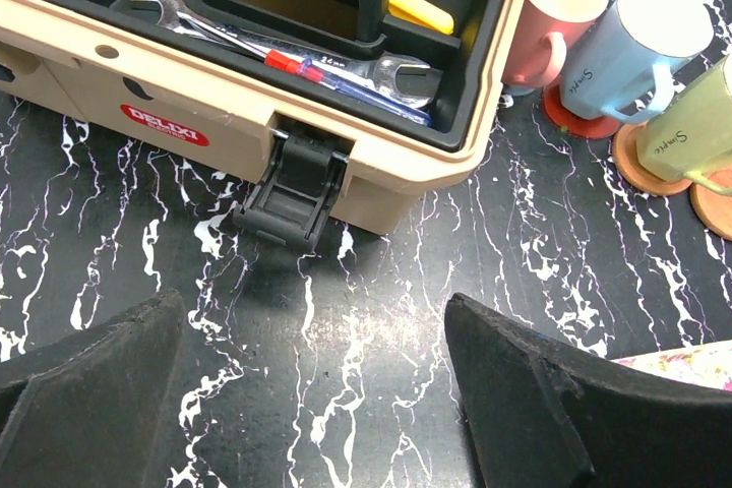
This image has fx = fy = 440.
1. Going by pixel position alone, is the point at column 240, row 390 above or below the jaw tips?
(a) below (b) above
(a)
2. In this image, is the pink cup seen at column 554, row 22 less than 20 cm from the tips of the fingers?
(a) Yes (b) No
(b)
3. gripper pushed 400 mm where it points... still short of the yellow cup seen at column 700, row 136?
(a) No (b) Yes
(a)
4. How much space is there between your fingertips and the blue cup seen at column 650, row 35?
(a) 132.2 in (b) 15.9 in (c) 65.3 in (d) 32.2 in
(b)
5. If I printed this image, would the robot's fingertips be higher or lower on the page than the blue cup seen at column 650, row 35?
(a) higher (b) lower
(b)
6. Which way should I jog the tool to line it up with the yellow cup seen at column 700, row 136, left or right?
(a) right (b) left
(a)
